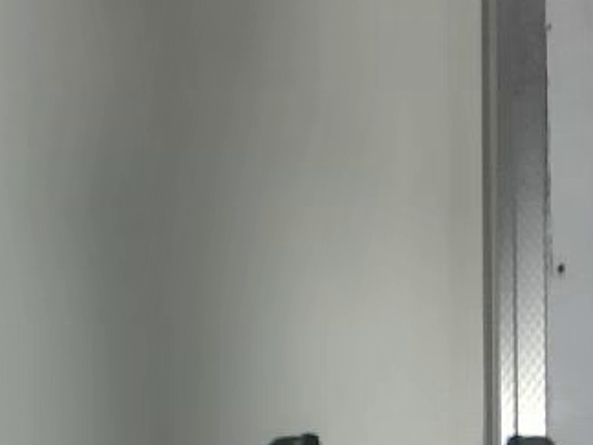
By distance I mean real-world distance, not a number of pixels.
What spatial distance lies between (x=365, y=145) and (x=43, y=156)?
10.6 cm

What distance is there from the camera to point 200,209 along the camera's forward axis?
0.30 metres

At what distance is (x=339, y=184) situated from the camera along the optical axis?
30.1 cm

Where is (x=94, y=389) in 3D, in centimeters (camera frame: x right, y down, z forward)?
(-6.6, 5.5, 30.4)

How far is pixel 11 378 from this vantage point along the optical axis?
1.002 feet

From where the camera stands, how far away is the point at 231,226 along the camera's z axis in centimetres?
30.3

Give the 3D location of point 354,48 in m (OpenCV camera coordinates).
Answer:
(0.019, -0.058, 0.302)

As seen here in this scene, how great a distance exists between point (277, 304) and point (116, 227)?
0.06m

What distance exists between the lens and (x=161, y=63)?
305mm

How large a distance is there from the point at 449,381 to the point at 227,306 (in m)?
0.08

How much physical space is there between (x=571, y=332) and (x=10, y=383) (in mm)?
186

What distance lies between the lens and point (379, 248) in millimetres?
300

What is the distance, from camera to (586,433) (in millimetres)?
290

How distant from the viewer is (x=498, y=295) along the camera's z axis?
29.3 cm

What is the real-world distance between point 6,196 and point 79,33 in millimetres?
58

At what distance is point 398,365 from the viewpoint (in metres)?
0.30

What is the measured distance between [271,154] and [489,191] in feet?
0.24

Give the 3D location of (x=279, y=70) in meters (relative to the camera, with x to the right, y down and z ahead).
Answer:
(-0.005, -0.050, 0.303)
